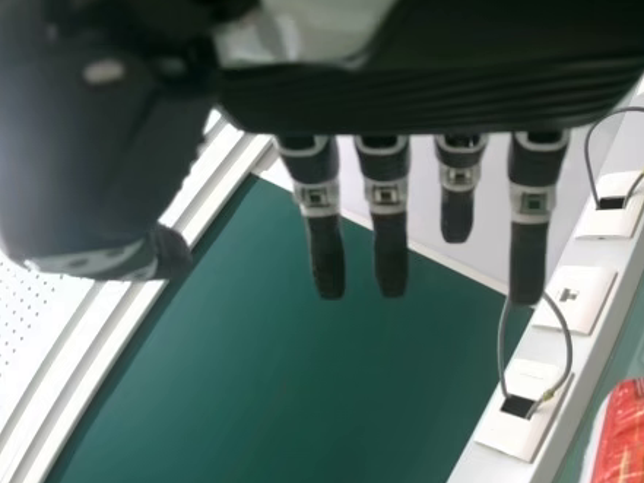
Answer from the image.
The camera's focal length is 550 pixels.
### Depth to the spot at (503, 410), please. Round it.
Around 22 inches

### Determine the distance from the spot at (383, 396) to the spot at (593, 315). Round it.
Around 10 inches

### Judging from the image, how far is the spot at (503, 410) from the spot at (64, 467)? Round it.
Around 24 inches

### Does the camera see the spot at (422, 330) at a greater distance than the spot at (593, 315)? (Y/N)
Y

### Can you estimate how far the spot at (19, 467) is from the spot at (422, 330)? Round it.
Around 25 inches

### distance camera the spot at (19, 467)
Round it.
Around 29 inches

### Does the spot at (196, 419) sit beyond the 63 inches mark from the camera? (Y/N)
N

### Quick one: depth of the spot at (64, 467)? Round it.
Around 28 inches

